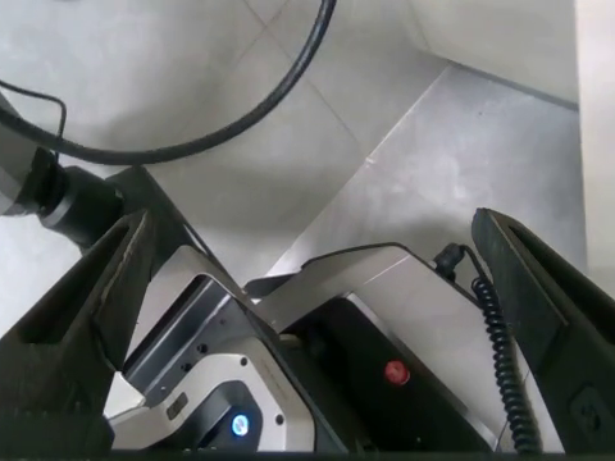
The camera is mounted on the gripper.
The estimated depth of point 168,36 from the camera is 59 cm.
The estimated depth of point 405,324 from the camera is 65 cm.
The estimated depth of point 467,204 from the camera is 79 cm.
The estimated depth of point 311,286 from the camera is 70 cm.
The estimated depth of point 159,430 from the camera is 46 cm.
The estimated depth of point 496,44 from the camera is 65 cm.
